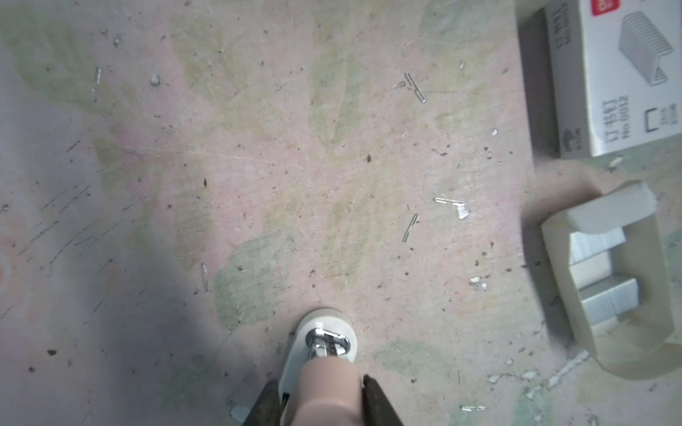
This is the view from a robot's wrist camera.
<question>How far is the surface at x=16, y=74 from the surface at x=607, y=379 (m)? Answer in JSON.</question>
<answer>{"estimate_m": 0.286}</answer>
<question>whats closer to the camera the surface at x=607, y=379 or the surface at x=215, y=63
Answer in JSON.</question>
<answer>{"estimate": "surface at x=215, y=63"}</answer>
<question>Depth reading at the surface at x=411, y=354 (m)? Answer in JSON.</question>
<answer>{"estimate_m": 0.122}</answer>
